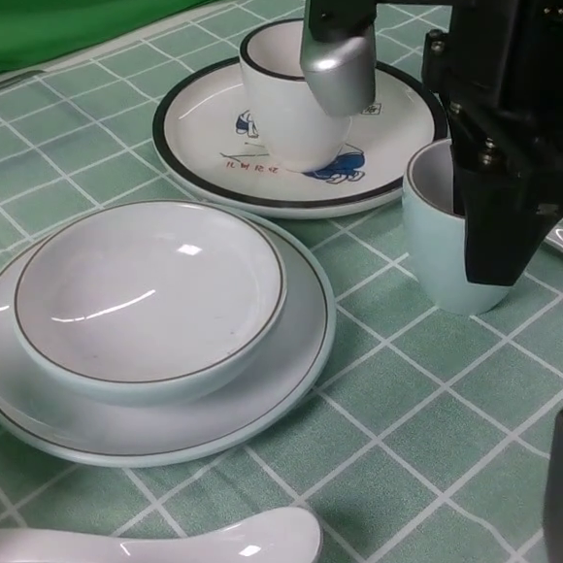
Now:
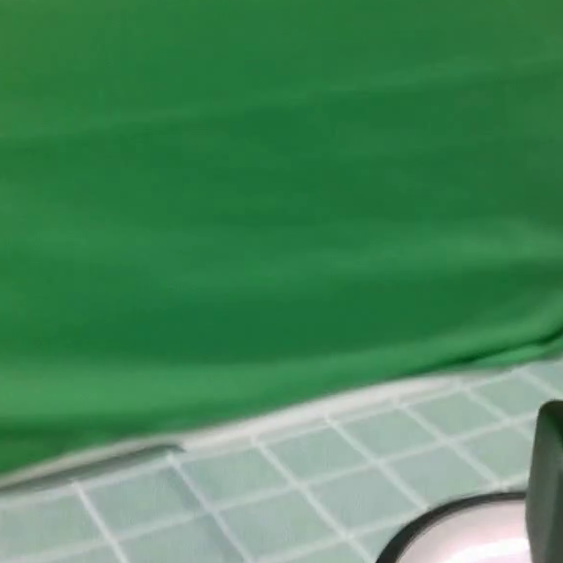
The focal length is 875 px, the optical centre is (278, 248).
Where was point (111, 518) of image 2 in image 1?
[3, 113]
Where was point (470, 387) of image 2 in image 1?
[243, 4]
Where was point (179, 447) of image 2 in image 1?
[41, 71]
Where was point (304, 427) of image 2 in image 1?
[126, 47]
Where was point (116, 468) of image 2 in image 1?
[2, 88]
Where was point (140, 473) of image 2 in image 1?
[18, 88]
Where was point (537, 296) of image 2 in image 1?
out of view
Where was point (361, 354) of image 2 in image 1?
out of view
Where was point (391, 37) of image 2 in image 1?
out of view
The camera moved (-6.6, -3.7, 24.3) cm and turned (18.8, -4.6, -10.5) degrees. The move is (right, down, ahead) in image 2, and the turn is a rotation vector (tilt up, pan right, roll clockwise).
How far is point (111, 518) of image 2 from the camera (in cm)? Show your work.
In image 1: (3, 113)
Lens distortion: small
With the camera's turn undone = (3, 113) rotated by (-18.8, 4.6, 10.5) degrees = (82, 360)
Parallax in y = 360 − 518 = -158 px
Pixels from centre = 360 − 248 = 112 px
Depth = (focal length × move down − pixels from centre × move ahead) ÷ parallax = (875 × (-3.7) − 112 × 24.3) ÷ (-158) = (-3237.5 − 2721.6) ÷ (-158) = -5959.1 ÷ (-158) = 37.7 cm
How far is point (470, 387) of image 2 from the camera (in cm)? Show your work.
In image 1: (243, 4)
Lens distortion: small
With the camera's turn undone = (243, 4) rotated by (-18.8, 4.6, 10.5) degrees = (331, 300)
Parallax in x = 331 − 470 = -139 px
Pixels from centre = 331 − 278 = 53 px
Depth = (focal length × move right − pixels from centre × move ahead) ÷ parallax = (875 × (-6.6) − 53 × 24.3) ÷ (-139) = (-5775 − 1287.9) ÷ (-139) = -7062.9 ÷ (-139) = 50.8 cm
